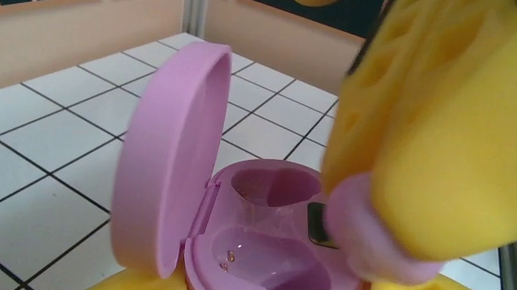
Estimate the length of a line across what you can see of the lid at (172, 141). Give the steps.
Real size ≈ 4.5 cm
Endpoints: (137, 269), (200, 43)
Apparent size = √((200 − 137)² + (269 − 43)²) = 235 px
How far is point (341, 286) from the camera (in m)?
0.070
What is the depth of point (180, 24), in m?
0.871
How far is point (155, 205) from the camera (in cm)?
5.5
